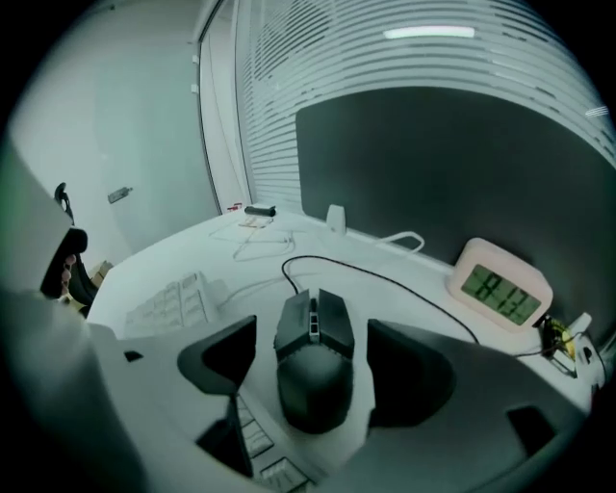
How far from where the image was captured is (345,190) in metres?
0.25

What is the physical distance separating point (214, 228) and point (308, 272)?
1.105 feet

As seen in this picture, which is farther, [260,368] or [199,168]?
[199,168]

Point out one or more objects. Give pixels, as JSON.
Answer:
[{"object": "black mouse", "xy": [313, 371]}]

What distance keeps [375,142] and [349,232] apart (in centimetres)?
16.6

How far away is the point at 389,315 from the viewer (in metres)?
0.14

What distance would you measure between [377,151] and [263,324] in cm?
27.0

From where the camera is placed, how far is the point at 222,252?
26.3 cm

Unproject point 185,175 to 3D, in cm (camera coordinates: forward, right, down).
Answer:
(95.0, -107.5, -62.0)

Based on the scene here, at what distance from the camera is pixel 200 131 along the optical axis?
0.88 metres

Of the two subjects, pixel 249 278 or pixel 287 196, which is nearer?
pixel 249 278

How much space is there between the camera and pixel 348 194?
0.806 ft

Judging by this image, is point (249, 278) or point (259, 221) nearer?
point (249, 278)

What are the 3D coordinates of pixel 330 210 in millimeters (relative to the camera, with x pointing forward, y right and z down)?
(286, 43, -75)

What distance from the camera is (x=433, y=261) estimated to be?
189 millimetres

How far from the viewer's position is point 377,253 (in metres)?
0.23

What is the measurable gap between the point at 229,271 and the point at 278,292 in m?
0.10

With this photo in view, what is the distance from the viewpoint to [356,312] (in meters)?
0.15
